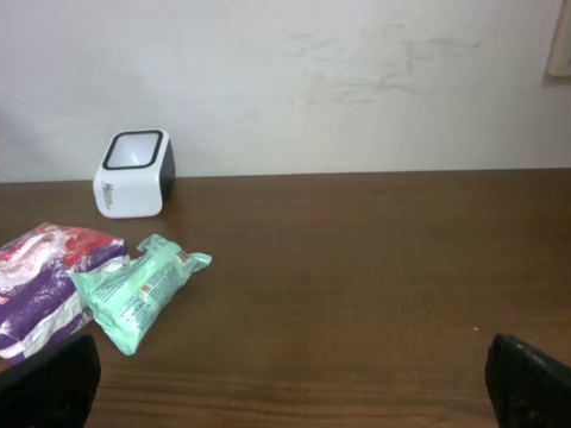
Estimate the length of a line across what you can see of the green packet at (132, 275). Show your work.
Real size ≈ 9.8 cm
Endpoints: (95, 320), (164, 239)
Size in the image = √((164 - 95)² + (320 - 239)²) = 106 px
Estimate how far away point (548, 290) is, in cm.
36.2
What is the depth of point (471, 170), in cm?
61.4
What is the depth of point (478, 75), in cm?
54.8
